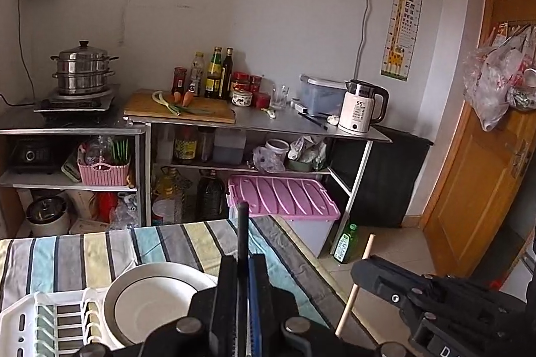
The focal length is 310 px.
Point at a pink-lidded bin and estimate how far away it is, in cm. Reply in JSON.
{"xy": [302, 202], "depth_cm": 152.5}
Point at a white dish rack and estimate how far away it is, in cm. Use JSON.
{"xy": [45, 327], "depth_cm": 34.0}
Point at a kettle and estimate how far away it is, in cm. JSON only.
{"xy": [358, 115], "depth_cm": 128.8}
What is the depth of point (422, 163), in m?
1.810
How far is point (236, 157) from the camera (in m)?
1.601
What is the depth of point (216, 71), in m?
1.461
